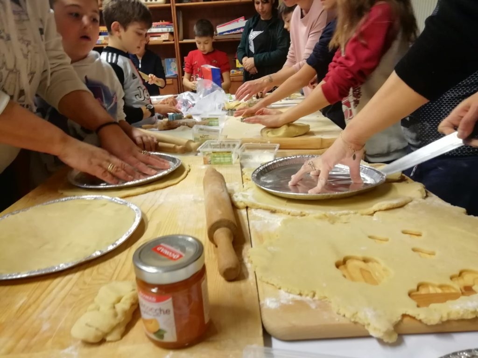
Q: Okay, the silver foil tray at pixel 332,189 versus the glass jam jar: which one's closer to the camera?
A: That's the glass jam jar.
Q: check: width of the glass jam jar < 4 cm? True or false?
A: False
Q: The rolling pin at pixel 221,223 or the jam jar metal lid, which one's closer?
A: The jam jar metal lid is closest.
Q: how far away is the rolling pin at pixel 221,223 from the jam jar metal lid at pixel 168,259
A: That's roughly 19.5 cm.
Q: If you measured the silver foil tray at pixel 332,189 with a tape, what would you get along its longest side?
A: Somewhere around 26.0 cm.
Q: wondering how long the jam jar metal lid is
A: Roughly 7.7 cm.
Q: Roughly how long would you say the glass jam jar is?
A: It measures roughly 12.3 cm.
